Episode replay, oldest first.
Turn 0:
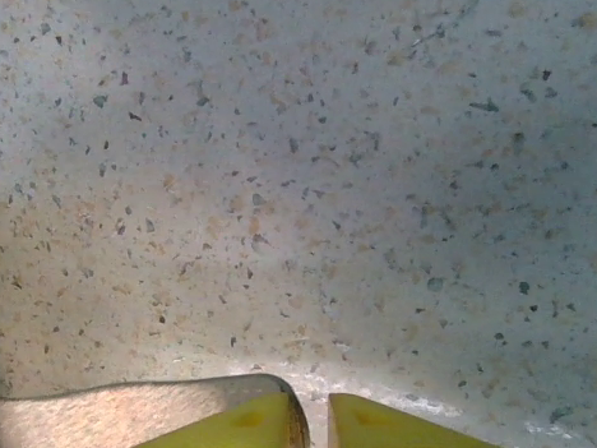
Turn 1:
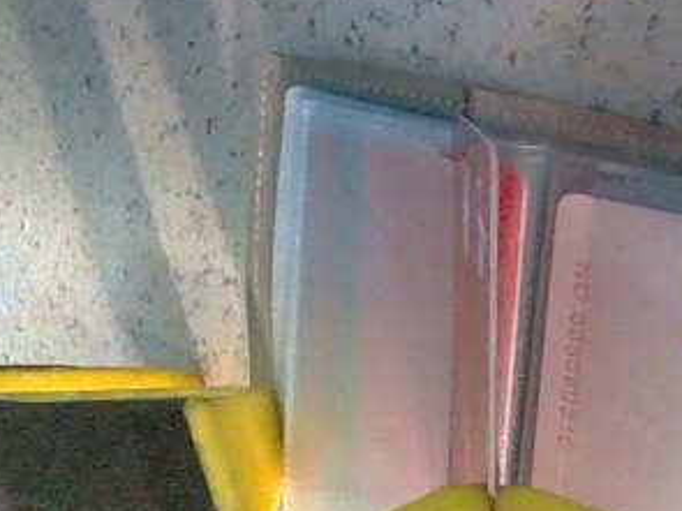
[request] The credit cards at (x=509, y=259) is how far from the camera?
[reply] around 0.132 meters
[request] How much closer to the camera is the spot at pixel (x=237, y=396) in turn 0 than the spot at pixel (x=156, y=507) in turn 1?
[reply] 0.044 meters
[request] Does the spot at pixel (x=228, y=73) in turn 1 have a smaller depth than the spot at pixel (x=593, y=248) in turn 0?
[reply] no
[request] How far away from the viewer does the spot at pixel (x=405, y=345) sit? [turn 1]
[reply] around 0.151 meters
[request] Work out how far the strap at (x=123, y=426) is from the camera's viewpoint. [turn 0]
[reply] around 0.134 meters
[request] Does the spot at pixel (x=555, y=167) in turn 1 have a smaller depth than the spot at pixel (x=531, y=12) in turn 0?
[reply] no
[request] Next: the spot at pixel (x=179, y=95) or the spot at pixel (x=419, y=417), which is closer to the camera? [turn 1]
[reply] the spot at pixel (x=419, y=417)
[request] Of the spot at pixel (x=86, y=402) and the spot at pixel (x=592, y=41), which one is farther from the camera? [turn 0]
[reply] the spot at pixel (x=86, y=402)
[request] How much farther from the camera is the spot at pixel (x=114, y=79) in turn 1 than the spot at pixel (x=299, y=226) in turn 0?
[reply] 0.147 meters
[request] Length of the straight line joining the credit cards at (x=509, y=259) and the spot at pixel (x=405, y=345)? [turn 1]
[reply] around 0.028 meters
